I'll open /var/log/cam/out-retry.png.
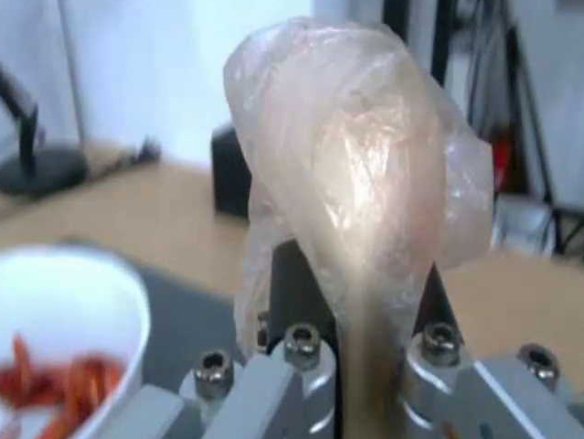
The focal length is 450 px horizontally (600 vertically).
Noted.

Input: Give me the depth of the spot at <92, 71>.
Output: Roughly 90.5 cm
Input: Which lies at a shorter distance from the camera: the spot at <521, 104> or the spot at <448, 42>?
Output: The spot at <448, 42>
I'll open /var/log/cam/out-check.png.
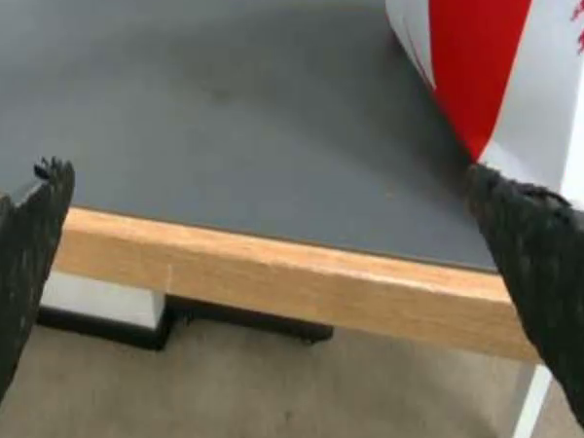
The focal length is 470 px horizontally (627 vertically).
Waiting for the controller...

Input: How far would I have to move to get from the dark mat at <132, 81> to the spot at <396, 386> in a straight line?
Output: Roughly 99.0 cm
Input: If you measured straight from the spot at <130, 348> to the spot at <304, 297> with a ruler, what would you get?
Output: Roughly 108.6 cm
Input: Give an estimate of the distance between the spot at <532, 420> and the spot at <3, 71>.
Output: Roughly 103.9 cm
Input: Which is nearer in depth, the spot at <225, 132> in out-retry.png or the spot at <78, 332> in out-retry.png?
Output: The spot at <78, 332> in out-retry.png
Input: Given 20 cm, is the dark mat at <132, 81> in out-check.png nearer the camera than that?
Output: No
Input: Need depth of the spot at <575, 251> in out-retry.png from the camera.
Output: Roughly 202.4 cm
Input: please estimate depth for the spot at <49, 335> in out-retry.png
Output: Roughly 40.0 cm
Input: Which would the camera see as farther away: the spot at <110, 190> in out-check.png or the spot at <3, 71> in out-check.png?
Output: The spot at <3, 71> in out-check.png
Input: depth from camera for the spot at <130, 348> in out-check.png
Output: Roughly 120.5 cm
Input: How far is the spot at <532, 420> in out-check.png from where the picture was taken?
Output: Roughly 101.6 cm
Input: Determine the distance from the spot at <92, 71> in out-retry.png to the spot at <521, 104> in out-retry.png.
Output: Roughly 237.8 cm
